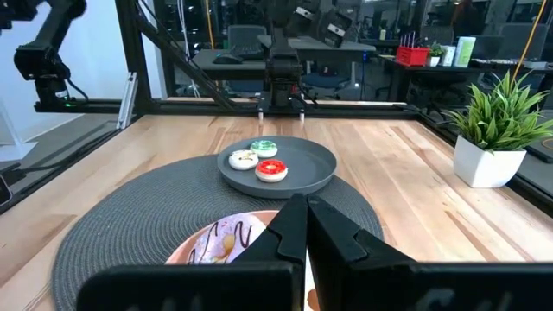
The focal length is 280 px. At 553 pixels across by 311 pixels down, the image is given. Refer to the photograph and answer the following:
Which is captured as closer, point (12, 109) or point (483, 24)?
point (12, 109)

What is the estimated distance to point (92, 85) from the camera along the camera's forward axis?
2800mm

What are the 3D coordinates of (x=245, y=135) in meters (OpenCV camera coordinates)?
(-0.076, -0.047, 0.621)

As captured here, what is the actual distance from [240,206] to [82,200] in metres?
0.219

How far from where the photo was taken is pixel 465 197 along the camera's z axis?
42.0 centimetres

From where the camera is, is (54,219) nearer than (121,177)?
Yes

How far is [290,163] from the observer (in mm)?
487

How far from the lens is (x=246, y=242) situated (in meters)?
0.255

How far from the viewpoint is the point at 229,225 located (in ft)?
0.888

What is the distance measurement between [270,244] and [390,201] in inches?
14.91

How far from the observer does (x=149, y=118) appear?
2.307 feet

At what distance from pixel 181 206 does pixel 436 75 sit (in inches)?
100.52

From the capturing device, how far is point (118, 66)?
9.936 feet

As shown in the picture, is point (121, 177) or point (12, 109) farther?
point (12, 109)

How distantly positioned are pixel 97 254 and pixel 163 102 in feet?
1.723

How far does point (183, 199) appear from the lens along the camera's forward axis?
38.9cm

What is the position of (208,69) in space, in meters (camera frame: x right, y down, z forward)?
(-0.275, -0.334, 1.076)
